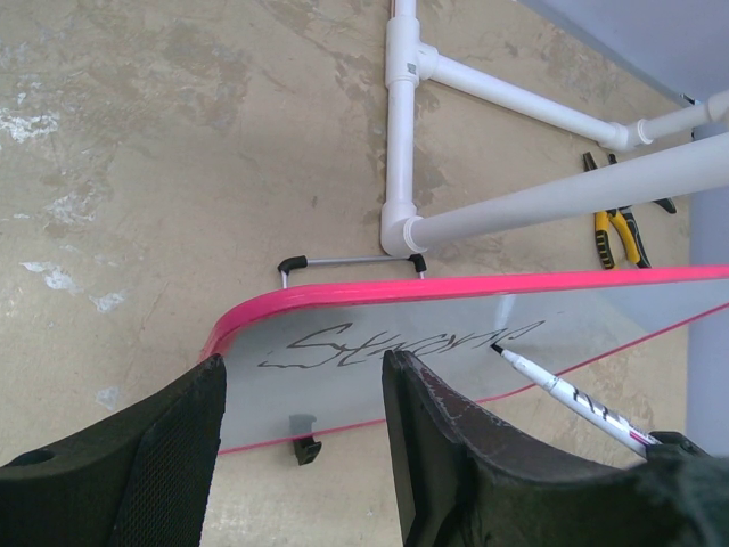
Input: What distance is the surface at <152, 317> from the camera at in centimeters? Round it. Answer in a sentence.
Output: The distance from the camera to the surface at <152, 317> is 37 cm.
Input: Any idea how far the surface at <388, 368> is from the surface at <172, 264> in centimeters? Round it. Answer in a sentence.
Output: The surface at <388, 368> and the surface at <172, 264> are 29 cm apart.
Input: Checking: how far is the surface at <491, 423> from my camera right now in centimeters? Round it. Answer in a sentence.
Output: From the look of it, the surface at <491, 423> is 9 cm from the camera.
Input: What's the 3D distance the surface at <152, 317> to the surface at <491, 423> in centimeters? Round it. Answer in a sentence.
Output: The straight-line distance between the surface at <152, 317> and the surface at <491, 423> is 33 cm.
Input: Range to the surface at <673, 130> in centimeters? Round it. Answer in a sentence.
Output: The surface at <673, 130> appears at a camera distance of 62 cm.
Input: Please compare the surface at <388, 368> and the surface at <619, 458> and say which is nearer to the camera. Answer in a sentence.
Output: Checking the surface at <388, 368> against the surface at <619, 458>, the one with less depth is the surface at <388, 368>.
Input: Tell me how far into the scene the surface at <138, 132> sits, measured from the camera. Use centimeters. Round it. Answer in a sentence.
Output: The image puts the surface at <138, 132> at a depth of 37 cm.
